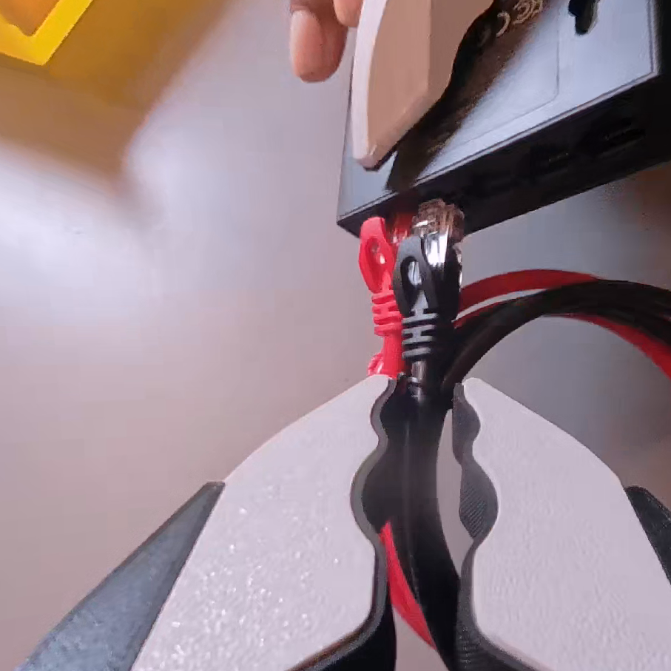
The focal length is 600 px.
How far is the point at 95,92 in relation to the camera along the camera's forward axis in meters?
0.311

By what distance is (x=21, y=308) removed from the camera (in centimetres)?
26.6

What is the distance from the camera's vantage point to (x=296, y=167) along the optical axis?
27.4 cm

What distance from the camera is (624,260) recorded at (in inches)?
8.90

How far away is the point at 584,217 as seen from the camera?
0.238 m

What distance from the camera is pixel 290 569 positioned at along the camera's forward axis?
7.8 cm

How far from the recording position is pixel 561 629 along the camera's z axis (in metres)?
0.063

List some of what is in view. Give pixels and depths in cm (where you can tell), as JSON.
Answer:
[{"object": "black ethernet cord", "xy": [428, 493]}, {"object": "black switch", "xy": [602, 86], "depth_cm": 11.5}, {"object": "red plug", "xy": [377, 271], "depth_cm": 14.9}]

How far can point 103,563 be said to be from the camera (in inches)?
8.36
